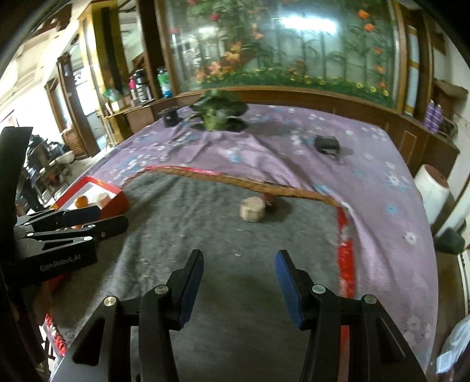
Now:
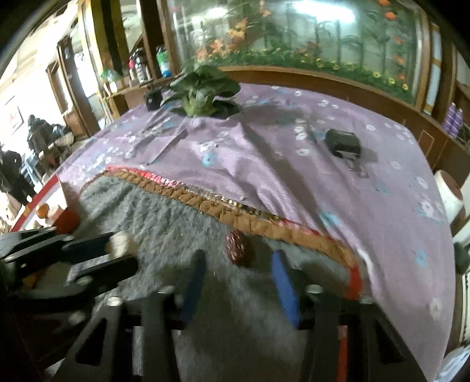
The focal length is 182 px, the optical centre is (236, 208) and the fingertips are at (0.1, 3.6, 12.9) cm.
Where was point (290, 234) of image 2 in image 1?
[298, 192]
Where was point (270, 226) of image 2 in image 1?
[285, 190]
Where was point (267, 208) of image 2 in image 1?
[280, 183]
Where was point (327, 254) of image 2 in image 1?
[321, 200]
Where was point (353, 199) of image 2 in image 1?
[336, 177]
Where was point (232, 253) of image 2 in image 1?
[266, 202]
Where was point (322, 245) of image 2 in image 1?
[318, 196]
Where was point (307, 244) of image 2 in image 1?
[309, 196]
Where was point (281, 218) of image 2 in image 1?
[291, 186]
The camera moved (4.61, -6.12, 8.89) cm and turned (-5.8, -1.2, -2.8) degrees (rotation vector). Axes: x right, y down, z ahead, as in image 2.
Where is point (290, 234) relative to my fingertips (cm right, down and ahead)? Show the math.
Same point in image 1: (298, 192)
Lens distortion: small
Corrected for the turn = (298, 192) rotated by (5.8, 1.2, 2.8) degrees = (304, 176)
Parallax in y = 176 - 234 = -58 px
Pixels from centre = 176 - 208 = -32 px
Depth = (focal length * move down - pixels from centre * move ahead) / parallax = (182 * (-6.12) - (-32) * 8.89) / (-58) = (-1113.84 - (-284.48)) / (-58) = -829.36 / (-58) = 14.3 cm
Right of the camera ≈ 4.4 cm
Down from the camera ≈ 2.0 cm
Offset = (right, down, depth) - fingertips = (4.4, 2.0, 14.3) - (0.1, 3.6, 12.9) = (4.3, -1.6, 1.4) cm
Would the fingertips close on that exact spot? no
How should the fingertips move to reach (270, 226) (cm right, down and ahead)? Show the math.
Same point in image 1: (285, 190)
Lens distortion: small
Corrected for the turn = (285, 190) rotated by (5.8, 1.2, 2.8) degrees = (291, 174)
Parallax in y = 174 - 226 = -52 px
Pixels from centre = 174 - 208 = -34 px
Depth = (focal length * move down - pixels from centre * move ahead) / parallax = (182 * (-6.12) - (-34) * 8.89) / (-52) = (-1113.84 - (-302.26)) / (-52) = -811.58 / (-52) = 15.6 cm
Right of the camera = (x - centre x) * depth / focal length = (270 - 236) * 15.6 / 182 = 2.9 cm
Down from the camera = (y - centre y) * depth / focal length = (226 - 208) * 15.6 / 182 = 1.5 cm
Offset = (right, down, depth) - fingertips = (2.9, 1.5, 15.6) - (0.1, 3.6, 12.9) = (2.8, -2.1, 2.7) cm
Would the fingertips close on that exact spot? no
